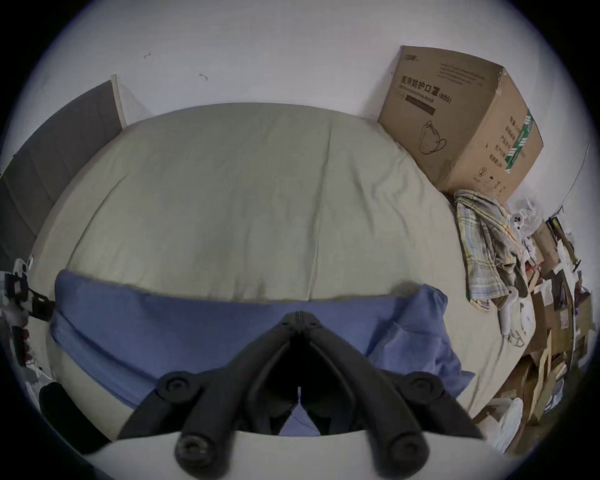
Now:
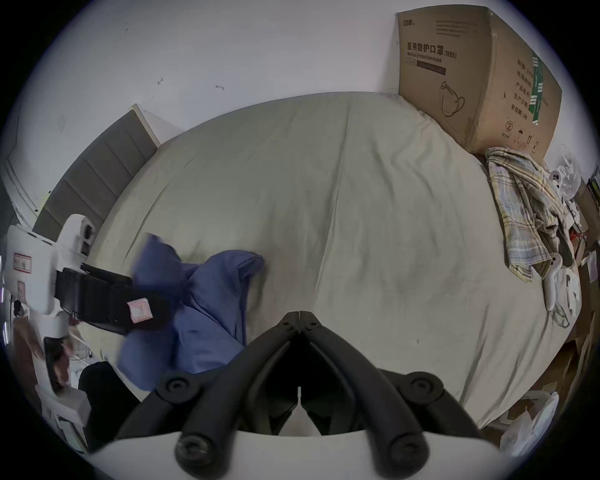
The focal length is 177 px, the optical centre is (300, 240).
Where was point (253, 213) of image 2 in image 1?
[226, 231]
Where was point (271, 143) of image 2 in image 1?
[248, 150]
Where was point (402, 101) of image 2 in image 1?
[380, 129]
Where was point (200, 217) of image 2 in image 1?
[161, 224]
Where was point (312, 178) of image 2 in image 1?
[293, 199]
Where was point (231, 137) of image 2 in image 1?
[204, 133]
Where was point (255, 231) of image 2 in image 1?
[228, 253]
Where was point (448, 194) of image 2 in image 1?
[421, 231]
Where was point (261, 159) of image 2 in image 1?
[236, 166]
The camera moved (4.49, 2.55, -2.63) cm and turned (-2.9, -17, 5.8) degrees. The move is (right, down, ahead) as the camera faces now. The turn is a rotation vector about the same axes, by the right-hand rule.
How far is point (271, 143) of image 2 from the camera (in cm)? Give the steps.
Same point in image 1: (248, 150)
Lens distortion: too large to triangulate
Estimated depth ≈ 41.9 cm
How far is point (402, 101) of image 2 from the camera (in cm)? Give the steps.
Same point in image 1: (380, 129)
Lens distortion: too large to triangulate
Estimated depth ≈ 54.3 cm
